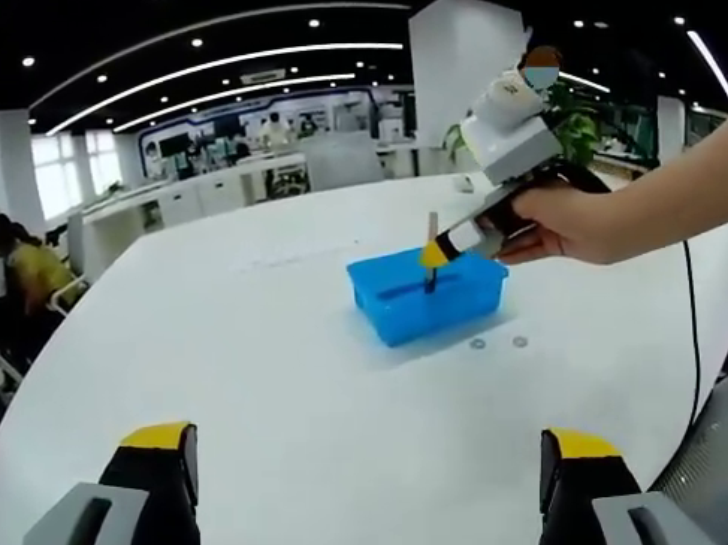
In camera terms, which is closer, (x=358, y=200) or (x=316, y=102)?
(x=358, y=200)

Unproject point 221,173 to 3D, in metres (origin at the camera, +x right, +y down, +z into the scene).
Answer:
(-1.178, -0.818, 2.334)

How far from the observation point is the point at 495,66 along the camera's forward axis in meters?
2.483

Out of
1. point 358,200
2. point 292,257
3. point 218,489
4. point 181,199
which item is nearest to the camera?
point 218,489

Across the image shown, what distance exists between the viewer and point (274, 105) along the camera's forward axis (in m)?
4.547

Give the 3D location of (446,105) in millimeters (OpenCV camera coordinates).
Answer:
(870, -1796, 2953)

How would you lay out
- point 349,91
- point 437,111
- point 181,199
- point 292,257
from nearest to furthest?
point 292,257 < point 181,199 < point 437,111 < point 349,91

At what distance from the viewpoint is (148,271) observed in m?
0.617

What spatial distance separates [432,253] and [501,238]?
0.228ft

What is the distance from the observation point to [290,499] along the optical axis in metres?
0.182

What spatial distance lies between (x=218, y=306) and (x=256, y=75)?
5.262 m

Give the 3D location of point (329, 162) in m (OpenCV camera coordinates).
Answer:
(-0.193, -0.615, 1.673)

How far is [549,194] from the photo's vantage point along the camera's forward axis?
19.9cm

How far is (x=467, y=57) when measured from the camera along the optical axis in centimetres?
246.3

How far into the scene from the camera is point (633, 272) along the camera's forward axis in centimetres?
39.8

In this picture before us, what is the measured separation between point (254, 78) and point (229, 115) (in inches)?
29.99

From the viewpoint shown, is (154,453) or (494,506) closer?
(154,453)

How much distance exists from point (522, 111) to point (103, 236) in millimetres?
3295

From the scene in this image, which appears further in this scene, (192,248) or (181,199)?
(181,199)

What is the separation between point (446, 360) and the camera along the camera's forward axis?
0.991ft

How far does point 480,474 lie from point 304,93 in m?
5.446

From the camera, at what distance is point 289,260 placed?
1.879 feet

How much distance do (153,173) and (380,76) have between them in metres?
4.229
